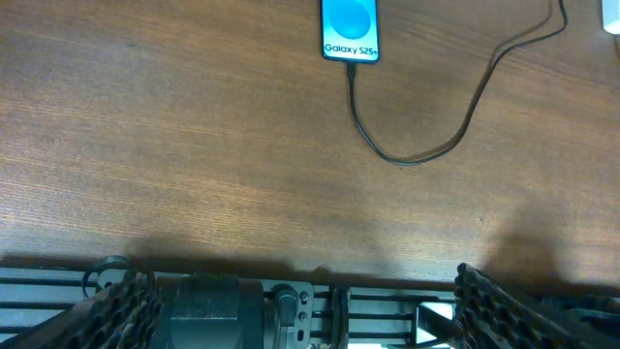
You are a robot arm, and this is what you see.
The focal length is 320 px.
When you look at this photo, can you tell me which of the two, point (499, 45) or point (48, 272), is positioned farther away from the camera that took it?
Answer: point (499, 45)
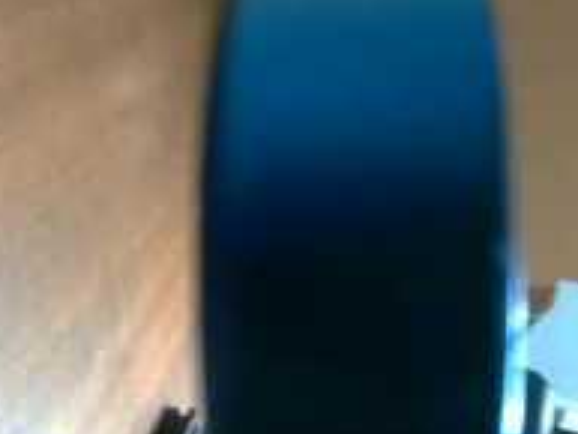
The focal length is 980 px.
When you look at this photo, can you tell me which of the two, point (139, 82) or point (303, 211), is positioned farther away from the camera that took it?
Answer: point (139, 82)
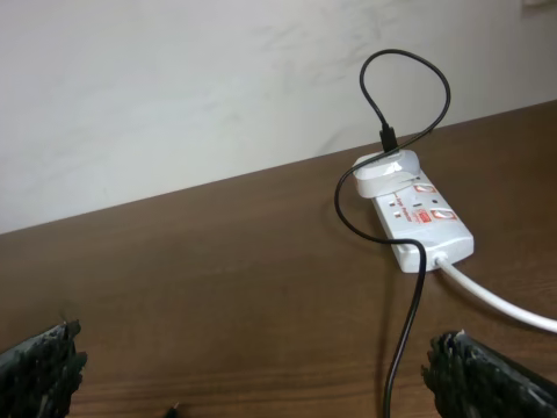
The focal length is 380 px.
When you look at this photo, can you tell me which of the two, point (86, 243) or point (361, 273), is positioned farther away from the camera that took it?
Answer: point (86, 243)
